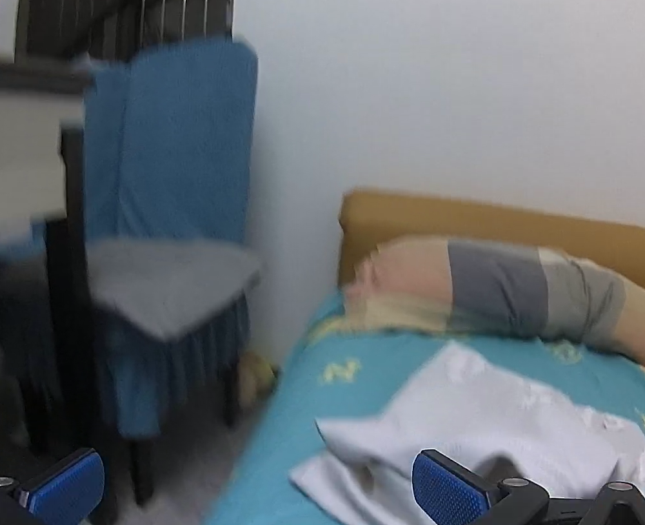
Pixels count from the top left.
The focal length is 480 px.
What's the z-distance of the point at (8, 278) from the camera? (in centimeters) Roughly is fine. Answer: 75
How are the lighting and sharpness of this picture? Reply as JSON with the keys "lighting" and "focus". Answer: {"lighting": "dim", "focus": "slightly soft"}
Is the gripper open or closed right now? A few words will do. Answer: It is open.
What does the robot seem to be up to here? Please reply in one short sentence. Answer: It seems to be handling or tidying a white cloth on a bed.
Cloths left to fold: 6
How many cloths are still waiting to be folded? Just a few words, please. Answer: 6 cloths
